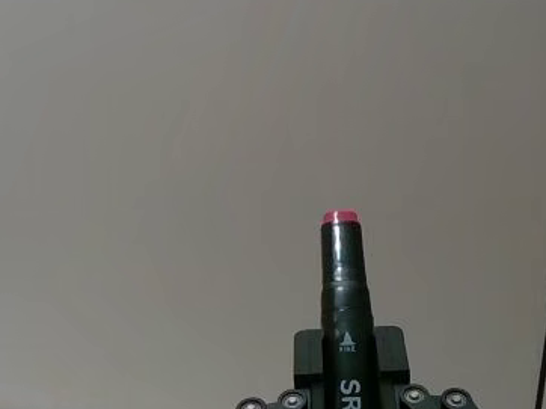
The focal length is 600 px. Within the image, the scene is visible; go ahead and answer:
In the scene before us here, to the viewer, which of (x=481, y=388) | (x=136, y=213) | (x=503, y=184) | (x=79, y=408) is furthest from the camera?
(x=79, y=408)

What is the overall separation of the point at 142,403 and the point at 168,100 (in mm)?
237

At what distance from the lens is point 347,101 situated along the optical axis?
0.371m

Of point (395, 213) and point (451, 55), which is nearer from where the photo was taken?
point (451, 55)

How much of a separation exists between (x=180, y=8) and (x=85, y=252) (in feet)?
0.632

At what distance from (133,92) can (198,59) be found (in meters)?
0.053

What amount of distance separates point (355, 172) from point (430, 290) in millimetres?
93

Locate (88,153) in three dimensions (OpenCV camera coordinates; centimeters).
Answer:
(-12.9, -3.7, 43.3)

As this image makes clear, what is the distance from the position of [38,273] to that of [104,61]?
0.174 m

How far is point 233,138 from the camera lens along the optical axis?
39.9 centimetres

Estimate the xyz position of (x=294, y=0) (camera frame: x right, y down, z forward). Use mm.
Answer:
(14, -127, 363)

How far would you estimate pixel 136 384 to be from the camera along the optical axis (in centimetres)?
47.5

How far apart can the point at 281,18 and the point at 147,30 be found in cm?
9.2

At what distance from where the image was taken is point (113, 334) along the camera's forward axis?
0.468m

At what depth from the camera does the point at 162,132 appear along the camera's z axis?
16.23 inches

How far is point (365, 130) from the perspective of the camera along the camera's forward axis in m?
0.372

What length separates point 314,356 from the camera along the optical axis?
0.148 meters

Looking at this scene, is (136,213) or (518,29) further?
(136,213)

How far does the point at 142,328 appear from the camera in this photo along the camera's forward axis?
18.09 inches

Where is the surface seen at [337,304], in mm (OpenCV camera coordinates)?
(17, 26, 155)

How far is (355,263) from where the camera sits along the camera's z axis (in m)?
0.161

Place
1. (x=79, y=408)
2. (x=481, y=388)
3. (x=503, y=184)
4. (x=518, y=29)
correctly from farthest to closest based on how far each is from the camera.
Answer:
(x=79, y=408) > (x=481, y=388) > (x=503, y=184) > (x=518, y=29)

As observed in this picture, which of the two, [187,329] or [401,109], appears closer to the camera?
[401,109]
